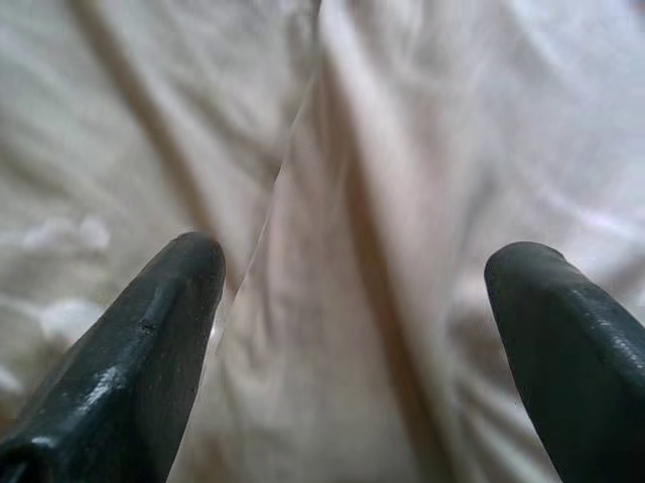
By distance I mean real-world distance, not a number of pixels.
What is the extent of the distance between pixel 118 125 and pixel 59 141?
2.5 centimetres

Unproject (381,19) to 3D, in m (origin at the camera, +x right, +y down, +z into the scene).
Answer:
(0.023, -0.089, 0.161)

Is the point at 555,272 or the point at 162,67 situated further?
the point at 162,67

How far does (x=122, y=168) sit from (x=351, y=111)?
0.358ft

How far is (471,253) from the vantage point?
120 mm

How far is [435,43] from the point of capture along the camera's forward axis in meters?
0.146

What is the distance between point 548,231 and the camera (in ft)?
0.409

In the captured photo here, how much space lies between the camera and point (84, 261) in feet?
0.563

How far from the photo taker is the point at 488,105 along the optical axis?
0.134 metres

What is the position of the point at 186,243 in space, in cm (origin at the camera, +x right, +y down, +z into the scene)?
(-3.2, 0.0, 9.4)

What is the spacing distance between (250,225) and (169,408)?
5.39 inches

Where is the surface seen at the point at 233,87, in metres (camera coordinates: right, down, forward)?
(-0.048, -0.080, 0.209)

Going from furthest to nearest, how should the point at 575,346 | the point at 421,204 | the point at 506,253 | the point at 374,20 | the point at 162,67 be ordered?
the point at 162,67 → the point at 374,20 → the point at 421,204 → the point at 506,253 → the point at 575,346

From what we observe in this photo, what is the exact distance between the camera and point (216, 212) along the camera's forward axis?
195 millimetres

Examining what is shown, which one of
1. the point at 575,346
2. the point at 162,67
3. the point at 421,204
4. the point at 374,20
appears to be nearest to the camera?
the point at 575,346

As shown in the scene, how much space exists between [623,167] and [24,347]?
232mm

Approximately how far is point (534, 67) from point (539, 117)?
2.0 cm

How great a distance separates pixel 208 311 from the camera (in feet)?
0.295

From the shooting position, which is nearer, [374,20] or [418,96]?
[418,96]

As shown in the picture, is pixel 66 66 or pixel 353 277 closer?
pixel 353 277

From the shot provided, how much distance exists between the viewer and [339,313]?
0.146 metres

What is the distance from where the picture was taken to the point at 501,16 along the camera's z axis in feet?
0.482

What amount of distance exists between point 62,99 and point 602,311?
0.213 meters
